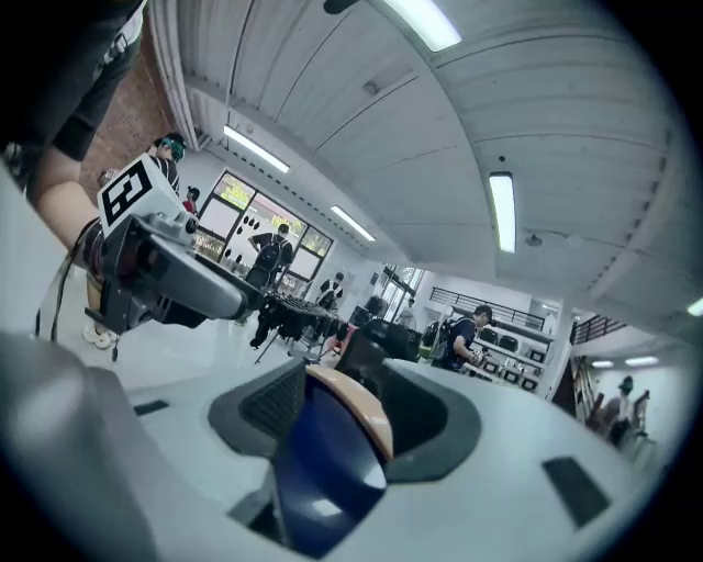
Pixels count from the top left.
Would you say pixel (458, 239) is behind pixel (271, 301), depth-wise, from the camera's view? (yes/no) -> Yes.
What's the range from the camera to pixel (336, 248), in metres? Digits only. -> 5.0
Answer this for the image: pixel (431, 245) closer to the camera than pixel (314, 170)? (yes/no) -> No.
